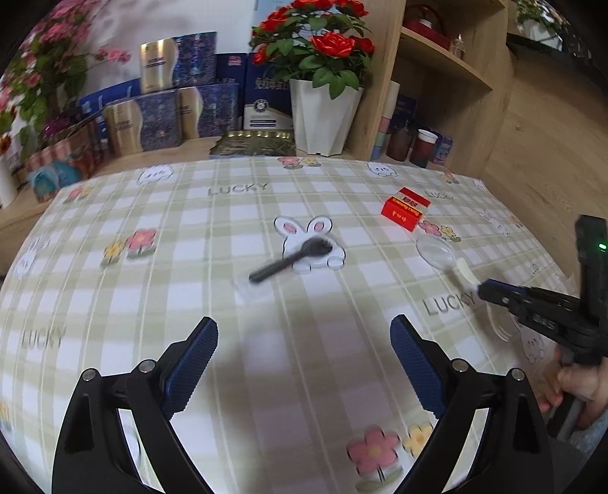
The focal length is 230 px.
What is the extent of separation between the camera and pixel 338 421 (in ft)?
0.44

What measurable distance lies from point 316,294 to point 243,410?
0.12 m

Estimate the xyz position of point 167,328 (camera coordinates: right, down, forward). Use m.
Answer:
(-0.114, 0.064, 0.167)

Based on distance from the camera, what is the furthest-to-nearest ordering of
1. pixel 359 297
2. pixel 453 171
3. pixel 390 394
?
pixel 453 171
pixel 359 297
pixel 390 394

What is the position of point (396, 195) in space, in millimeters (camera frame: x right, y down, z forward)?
(147, -88, 336)

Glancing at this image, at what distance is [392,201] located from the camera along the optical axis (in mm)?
319

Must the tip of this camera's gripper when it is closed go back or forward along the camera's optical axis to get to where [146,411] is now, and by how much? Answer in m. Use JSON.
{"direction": "back", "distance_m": 0.087}

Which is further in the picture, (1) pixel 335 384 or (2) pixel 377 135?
(2) pixel 377 135

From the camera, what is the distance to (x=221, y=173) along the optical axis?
36.4 centimetres

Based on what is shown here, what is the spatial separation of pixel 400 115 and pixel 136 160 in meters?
0.89

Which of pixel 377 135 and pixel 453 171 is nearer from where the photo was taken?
pixel 377 135

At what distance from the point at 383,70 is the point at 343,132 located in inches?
7.49

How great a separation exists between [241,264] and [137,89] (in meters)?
0.67

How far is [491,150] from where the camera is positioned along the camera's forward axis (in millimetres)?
578

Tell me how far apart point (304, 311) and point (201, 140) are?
59.5 cm

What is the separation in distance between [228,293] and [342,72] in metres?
0.42

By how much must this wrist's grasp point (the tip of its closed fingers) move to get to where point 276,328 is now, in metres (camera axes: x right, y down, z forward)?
(-0.021, 0.028, 0.055)

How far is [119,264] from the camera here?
7.96 inches

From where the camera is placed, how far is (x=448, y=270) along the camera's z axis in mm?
264

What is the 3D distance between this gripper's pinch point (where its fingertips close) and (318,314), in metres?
0.07

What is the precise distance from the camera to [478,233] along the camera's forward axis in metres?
0.35

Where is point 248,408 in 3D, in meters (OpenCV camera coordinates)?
(-0.038, 0.110, 0.135)

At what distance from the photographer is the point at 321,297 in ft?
0.70

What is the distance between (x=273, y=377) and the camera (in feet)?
0.51

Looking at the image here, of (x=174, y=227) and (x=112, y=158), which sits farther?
(x=112, y=158)

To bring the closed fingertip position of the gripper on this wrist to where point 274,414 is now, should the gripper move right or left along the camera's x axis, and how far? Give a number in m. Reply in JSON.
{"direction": "left", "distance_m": 0.020}

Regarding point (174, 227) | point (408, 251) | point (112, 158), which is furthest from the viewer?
point (112, 158)
